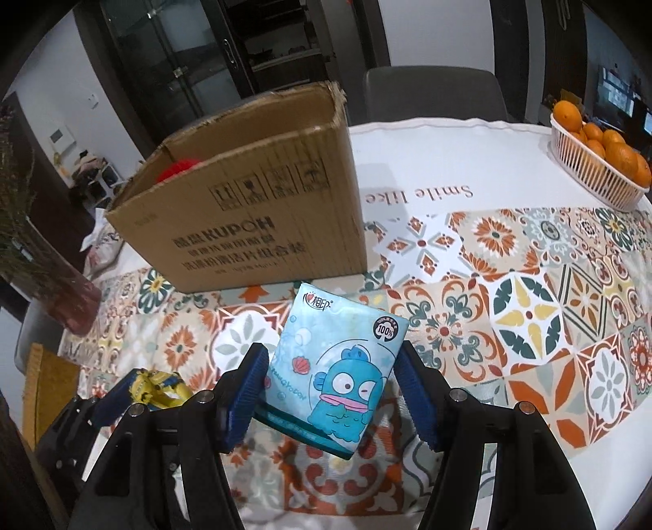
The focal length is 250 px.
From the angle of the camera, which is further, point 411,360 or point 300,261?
point 300,261

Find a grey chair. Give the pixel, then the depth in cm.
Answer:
(431, 94), 41.3 cm

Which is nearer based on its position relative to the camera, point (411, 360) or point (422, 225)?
point (411, 360)

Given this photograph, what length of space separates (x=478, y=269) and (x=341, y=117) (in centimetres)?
18.6

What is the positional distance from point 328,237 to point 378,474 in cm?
18.9

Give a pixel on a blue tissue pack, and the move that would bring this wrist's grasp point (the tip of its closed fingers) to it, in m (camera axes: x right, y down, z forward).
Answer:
[338, 367], offset (0.002, -0.001, -0.029)

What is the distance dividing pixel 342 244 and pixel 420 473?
7.60 inches

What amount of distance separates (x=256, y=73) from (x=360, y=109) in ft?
6.565

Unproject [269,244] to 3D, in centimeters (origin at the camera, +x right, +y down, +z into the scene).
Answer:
(-5.0, -3.0, 20.3)

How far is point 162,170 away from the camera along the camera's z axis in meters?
0.244

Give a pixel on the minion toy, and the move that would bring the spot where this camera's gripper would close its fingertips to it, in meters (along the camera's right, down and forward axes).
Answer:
(157,387), offset (-0.106, 0.028, -0.013)

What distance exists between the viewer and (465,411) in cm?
6.5

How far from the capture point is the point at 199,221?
17.6 centimetres

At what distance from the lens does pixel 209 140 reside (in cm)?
24.7

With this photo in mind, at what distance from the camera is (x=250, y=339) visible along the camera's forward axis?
0.757 ft

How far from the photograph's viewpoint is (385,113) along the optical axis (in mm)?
445

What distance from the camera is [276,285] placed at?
0.259 metres

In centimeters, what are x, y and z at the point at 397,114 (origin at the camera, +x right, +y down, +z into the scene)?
(14.6, -36.0, 44.3)

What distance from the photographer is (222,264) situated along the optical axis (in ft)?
0.744

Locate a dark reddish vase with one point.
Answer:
(69, 294)

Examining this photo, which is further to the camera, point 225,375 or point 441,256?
point 441,256
